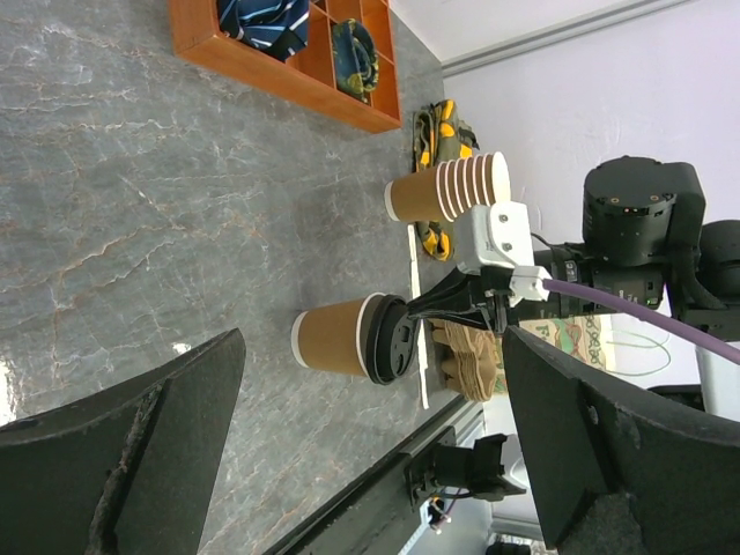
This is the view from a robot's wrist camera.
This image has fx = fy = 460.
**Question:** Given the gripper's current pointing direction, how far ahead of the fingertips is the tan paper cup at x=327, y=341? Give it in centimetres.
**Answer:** The tan paper cup at x=327, y=341 is 15.2 centimetres ahead.

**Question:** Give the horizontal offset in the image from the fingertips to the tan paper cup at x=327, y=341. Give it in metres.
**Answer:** 0.045 metres left, more or less.

